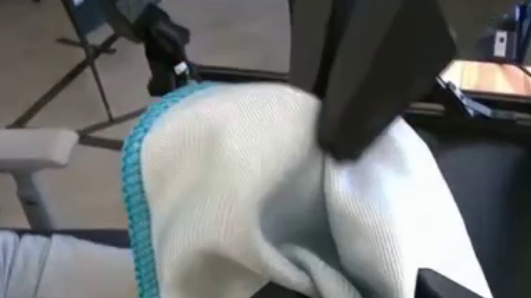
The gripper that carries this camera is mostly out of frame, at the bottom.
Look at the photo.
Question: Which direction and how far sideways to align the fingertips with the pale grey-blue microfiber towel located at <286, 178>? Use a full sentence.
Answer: To be in line with the pale grey-blue microfiber towel located at <286, 178>, the fingertips should slide 2 cm to the left.

